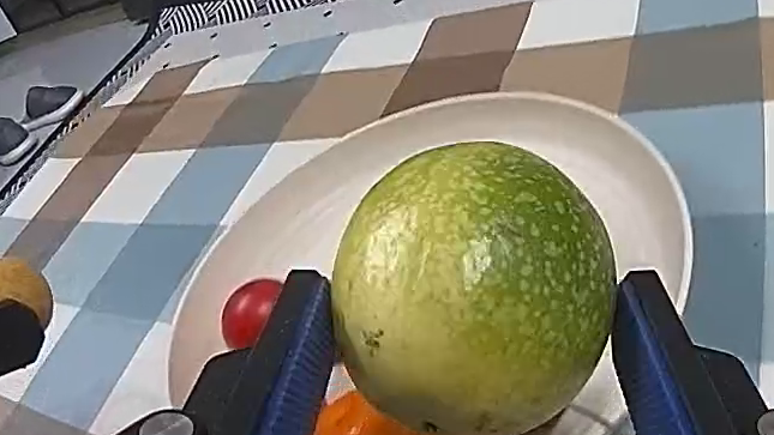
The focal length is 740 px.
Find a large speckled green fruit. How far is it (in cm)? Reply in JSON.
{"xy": [473, 287], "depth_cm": 10.7}
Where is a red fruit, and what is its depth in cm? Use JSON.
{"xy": [240, 308], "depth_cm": 24.7}
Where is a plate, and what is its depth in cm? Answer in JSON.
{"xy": [293, 227], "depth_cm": 34.1}
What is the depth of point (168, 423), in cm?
7.6
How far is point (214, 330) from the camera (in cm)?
29.5
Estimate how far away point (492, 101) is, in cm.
34.2
